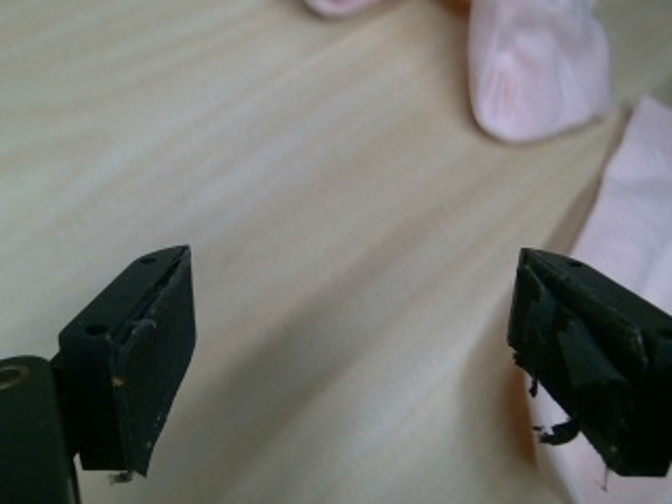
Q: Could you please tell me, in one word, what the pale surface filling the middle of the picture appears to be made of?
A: Wood
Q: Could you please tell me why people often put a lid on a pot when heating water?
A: A lid keeps the heat in, so the water boils faster.
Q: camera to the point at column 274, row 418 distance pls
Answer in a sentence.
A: The point at column 274, row 418 lies at roughly 5.4 in from the camera.
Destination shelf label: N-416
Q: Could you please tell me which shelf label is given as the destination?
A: N-416
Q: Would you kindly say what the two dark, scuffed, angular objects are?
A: The gripper's fingers
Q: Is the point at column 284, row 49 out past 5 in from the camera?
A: Yes
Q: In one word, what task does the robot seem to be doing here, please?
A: Grasping
